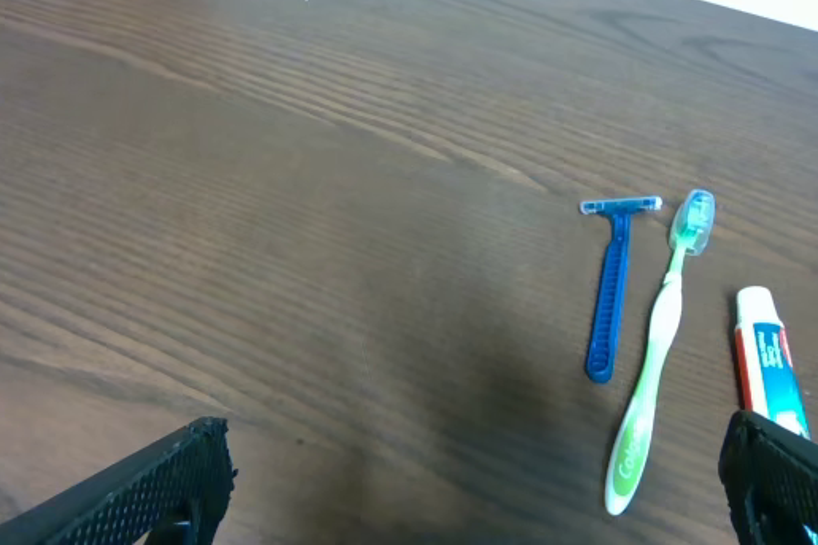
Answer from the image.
Input: How big is the gap between the gripper tips and the blue razor in m? Digits only.
Output: 0.229
Input: How far does the TCP still need to travel forward to reach the level of the toothbrush seen at <693, 220> in m? Digits only.
Output: 0.195
Input: For the next grasp on the toothbrush seen at <693, 220>, shift left or shift right?
Output: right
